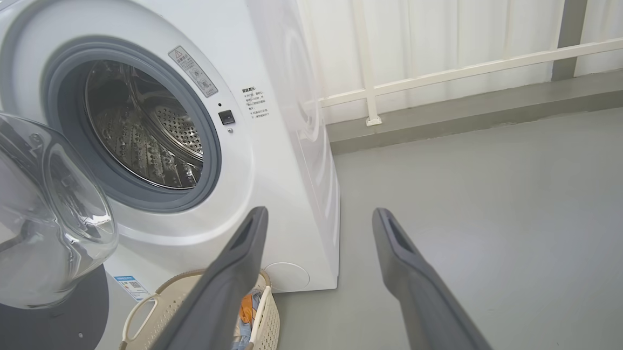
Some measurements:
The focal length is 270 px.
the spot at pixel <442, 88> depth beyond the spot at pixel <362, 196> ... 11 inches.
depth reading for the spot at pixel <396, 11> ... 39 inches.
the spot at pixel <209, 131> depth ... 17 inches.
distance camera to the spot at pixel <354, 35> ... 41 inches.
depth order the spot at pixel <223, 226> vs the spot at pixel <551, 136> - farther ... The spot at pixel <551, 136>.
